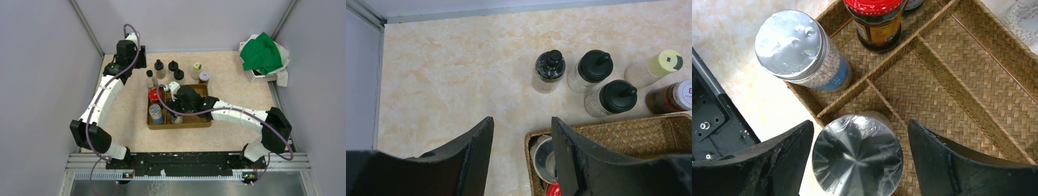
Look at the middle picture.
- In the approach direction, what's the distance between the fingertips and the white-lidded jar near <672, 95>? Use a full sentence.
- The forward offset of the white-lidded jar near <672, 95> from the gripper's fingertips along the tool axis is 0.152 m.
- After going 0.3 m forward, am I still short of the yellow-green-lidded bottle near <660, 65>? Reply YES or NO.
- NO
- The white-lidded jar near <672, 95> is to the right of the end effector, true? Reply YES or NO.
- YES
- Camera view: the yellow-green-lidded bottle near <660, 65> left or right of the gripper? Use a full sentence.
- In this image, the yellow-green-lidded bottle near <660, 65> sits on the gripper's right.
